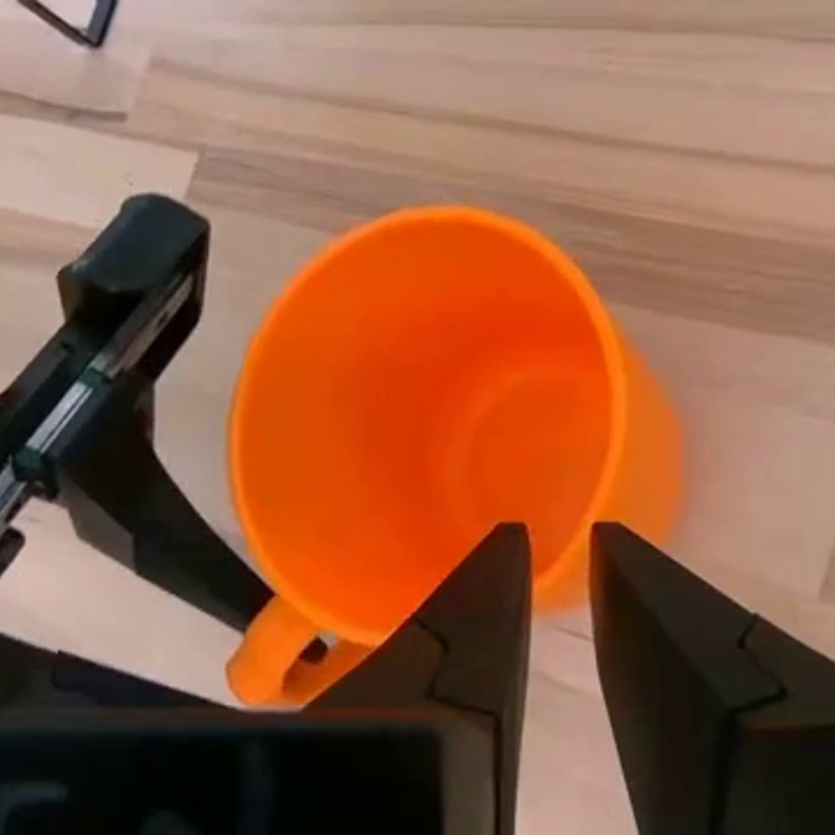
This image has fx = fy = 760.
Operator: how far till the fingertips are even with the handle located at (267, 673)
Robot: 4.1 cm.
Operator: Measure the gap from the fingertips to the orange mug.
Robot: 12.0 cm.
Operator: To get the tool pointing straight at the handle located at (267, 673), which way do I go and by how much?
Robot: Left by 6.1 cm, down by 5.5 cm.
